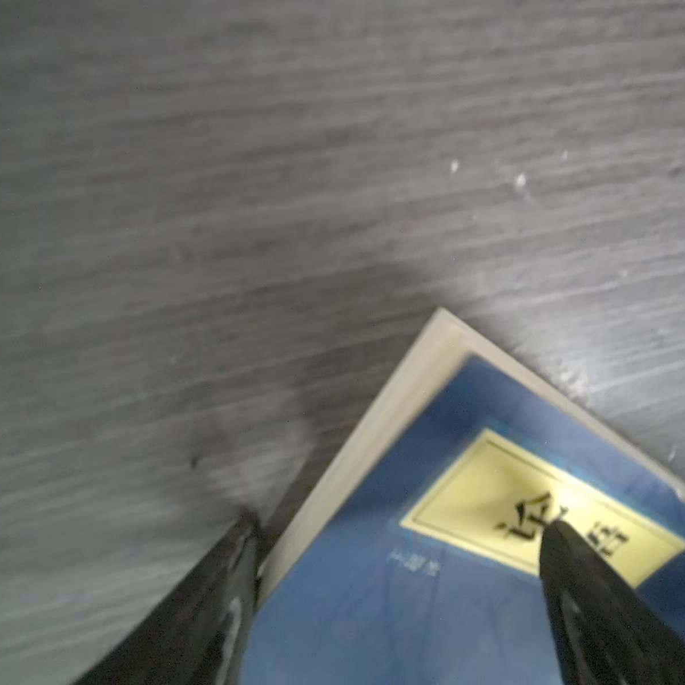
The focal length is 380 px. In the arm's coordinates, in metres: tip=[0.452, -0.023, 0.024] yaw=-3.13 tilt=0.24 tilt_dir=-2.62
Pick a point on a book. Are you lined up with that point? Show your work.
Book: pixel (402, 583)
Where the gripper would land: (396, 548)
Offset right in the picture ≈ 0.002 m
Offset up in the picture ≈ -0.011 m
Picture right, in the arm's axes = (cos(yaw), sin(yaw)) = (cos(-3.13), sin(-3.13)) = (-1.000, -0.012)
Picture up, in the arm's axes = (-sin(yaw), cos(yaw)) = (0.012, -1.000)
Move = offset right × picture right + offset up × picture up = 0.002 × (-1.000, -0.012) + (-0.011) × (0.012, -1.000) = (-0.002, 0.011) m
New position = tip + move = (0.452, -0.023) + (-0.002, 0.011) = (0.450, -0.012) m
Distance to move = √((-0.002)² + 0.011²) = 0.011 m
Lined up (within 0.02 m)? 0.011 < 0.02, so yes
